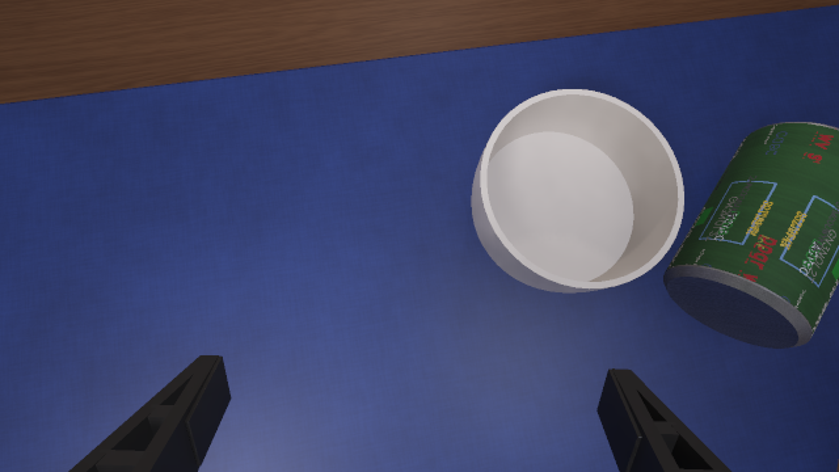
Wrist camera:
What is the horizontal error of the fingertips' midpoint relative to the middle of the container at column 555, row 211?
about 13.9 centimeters
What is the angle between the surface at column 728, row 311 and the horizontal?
about 90 degrees
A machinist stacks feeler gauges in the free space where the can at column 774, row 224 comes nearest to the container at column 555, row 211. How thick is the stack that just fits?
about 1.1 centimeters
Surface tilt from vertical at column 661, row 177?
about 1 degree
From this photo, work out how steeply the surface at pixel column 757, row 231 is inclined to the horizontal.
about 37 degrees
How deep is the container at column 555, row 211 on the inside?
about 4.4 centimeters
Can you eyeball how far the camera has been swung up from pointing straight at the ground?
about 13 degrees
